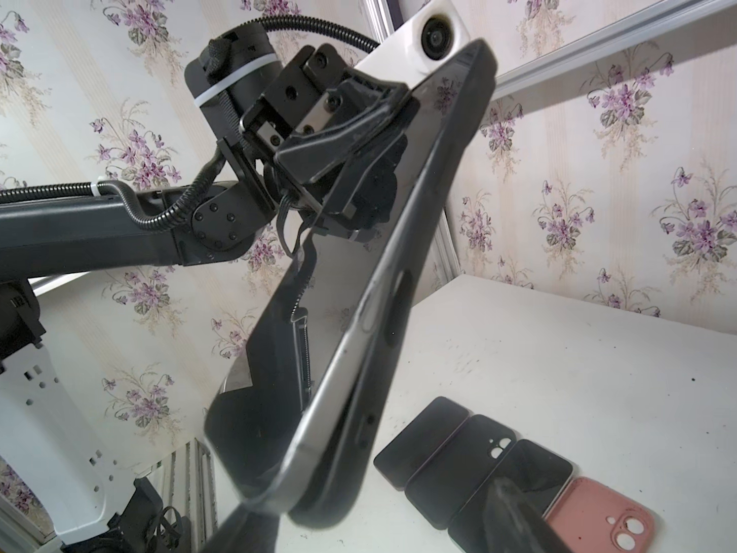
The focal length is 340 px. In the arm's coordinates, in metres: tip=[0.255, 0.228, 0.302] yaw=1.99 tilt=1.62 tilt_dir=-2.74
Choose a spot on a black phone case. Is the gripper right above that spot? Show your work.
Black phone case: pixel (419, 253)
Where the gripper would land: (376, 496)
Gap right in the picture ≈ 0.030 m
Gap up in the picture ≈ 0.019 m
Picture right, in the arm's axes = (cos(yaw), sin(yaw)) = (cos(1.99), sin(1.99)) = (-0.407, 0.913)
Picture up, in the arm's axes = (-sin(yaw), cos(yaw)) = (-0.913, -0.407)
Move = gap right × picture right + gap up × picture up = 0.030 × (-0.407, 0.913) + 0.019 × (-0.913, -0.407) = (-0.030, 0.020) m
Target = tip + move = (0.255, 0.228) + (-0.030, 0.020) = (0.225, 0.248) m
Distance to move = √((-0.030)² + 0.020²) = 0.036 m
Lined up (within 0.02 m)? 0.036 ≥ 0.02, so no
